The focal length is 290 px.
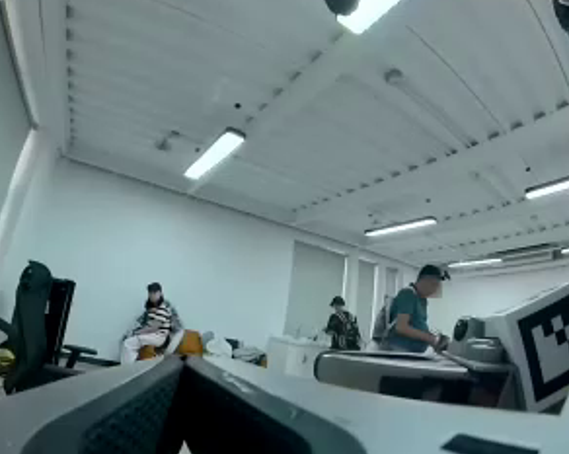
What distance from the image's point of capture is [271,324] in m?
4.603

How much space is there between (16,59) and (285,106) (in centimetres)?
213.1

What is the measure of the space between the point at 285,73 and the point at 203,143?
1.375 metres

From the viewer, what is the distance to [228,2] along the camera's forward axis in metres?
1.541

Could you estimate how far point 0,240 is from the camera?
1866mm

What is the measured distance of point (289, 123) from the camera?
2786 mm

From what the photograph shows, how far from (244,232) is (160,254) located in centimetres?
137.8

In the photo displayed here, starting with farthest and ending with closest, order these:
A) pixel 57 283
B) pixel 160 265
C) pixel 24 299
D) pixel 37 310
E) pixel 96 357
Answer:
pixel 160 265 > pixel 96 357 > pixel 57 283 > pixel 37 310 > pixel 24 299

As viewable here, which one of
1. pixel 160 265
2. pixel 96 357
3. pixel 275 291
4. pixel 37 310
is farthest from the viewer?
pixel 275 291

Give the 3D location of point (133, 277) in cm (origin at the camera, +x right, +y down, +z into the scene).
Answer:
(-188.7, 68.2, 340.1)

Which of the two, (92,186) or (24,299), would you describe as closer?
(24,299)

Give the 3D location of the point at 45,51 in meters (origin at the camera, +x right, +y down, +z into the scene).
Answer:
(-1.632, -1.329, 1.455)

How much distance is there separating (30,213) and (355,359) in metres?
3.420

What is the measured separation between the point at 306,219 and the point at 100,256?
315.3cm

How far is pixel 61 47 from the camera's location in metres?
1.610

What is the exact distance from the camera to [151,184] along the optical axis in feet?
12.361

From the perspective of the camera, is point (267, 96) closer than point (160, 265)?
Yes

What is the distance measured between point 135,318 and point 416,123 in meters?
3.758

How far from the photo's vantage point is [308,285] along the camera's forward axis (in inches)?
202.70

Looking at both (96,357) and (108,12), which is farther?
(96,357)

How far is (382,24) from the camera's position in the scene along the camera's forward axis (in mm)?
1706

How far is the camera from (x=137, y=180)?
143.92 inches

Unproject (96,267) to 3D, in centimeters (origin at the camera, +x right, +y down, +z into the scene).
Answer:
(-227.9, 54.6, 311.9)
